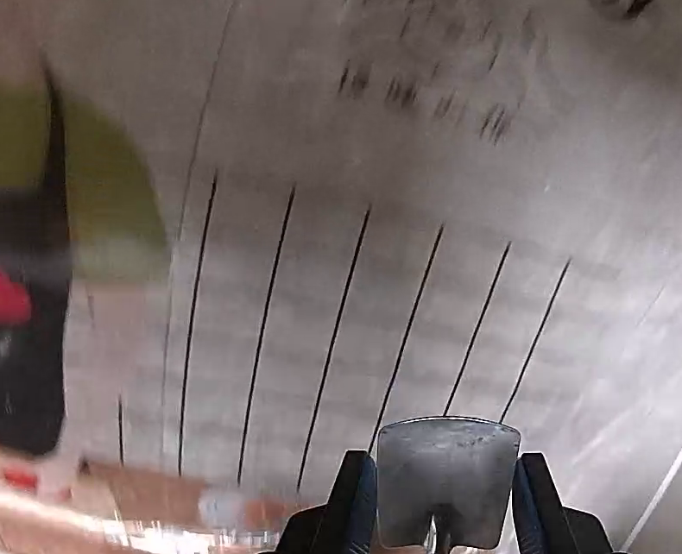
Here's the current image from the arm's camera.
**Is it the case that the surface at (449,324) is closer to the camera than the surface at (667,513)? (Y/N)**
Y

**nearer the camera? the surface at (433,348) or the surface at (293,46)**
surface at (293,46)

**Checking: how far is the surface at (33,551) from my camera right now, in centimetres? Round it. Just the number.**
31

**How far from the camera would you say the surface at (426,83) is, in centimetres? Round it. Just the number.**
25

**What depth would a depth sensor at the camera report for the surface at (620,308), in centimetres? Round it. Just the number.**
31

